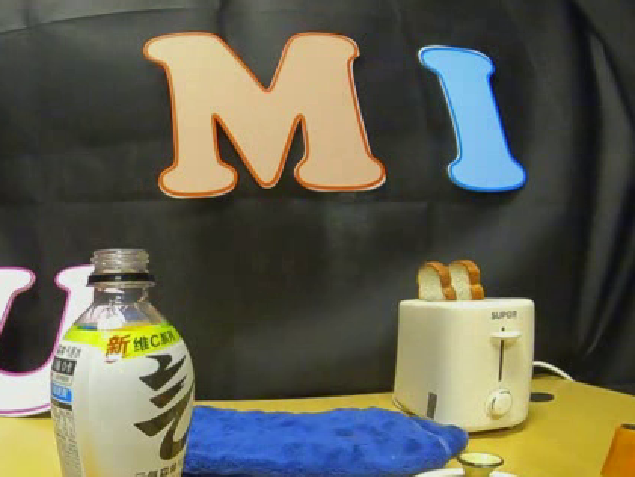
From the viewpoint of this photo, the point at (11, 38) is 657 millimetres away.
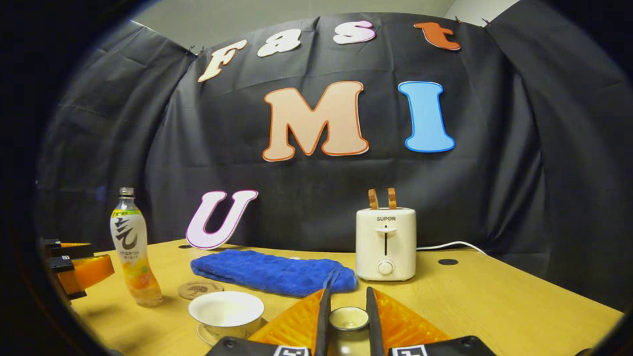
From the viewpoint of this photo, the point at (263, 73) is 829 millimetres away.
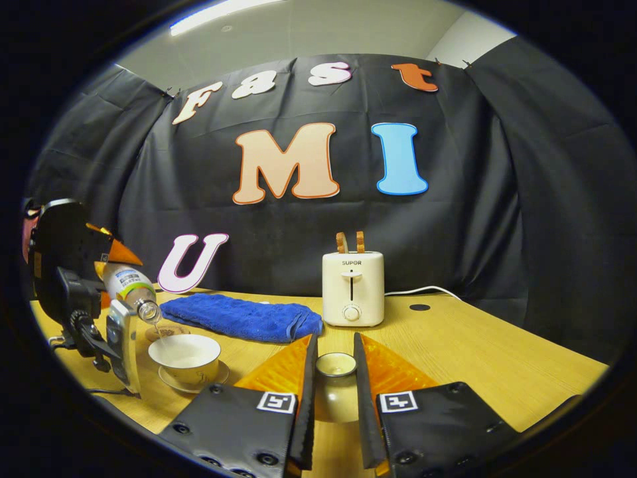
From the viewpoint of this photo, the point at (320, 106) is 692 millimetres away.
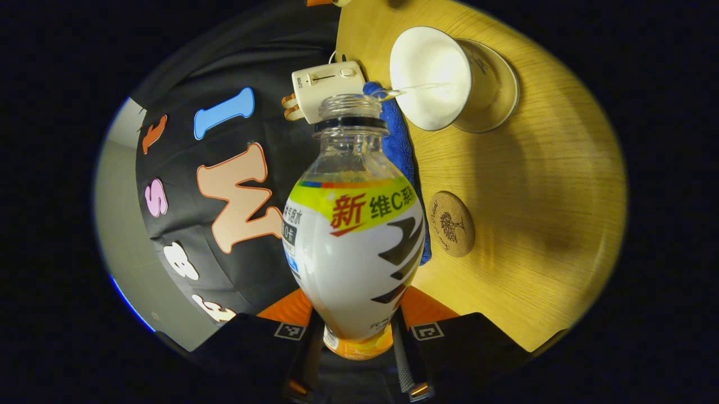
From the viewpoint of this photo, the point at (241, 131) is 479 millimetres away.
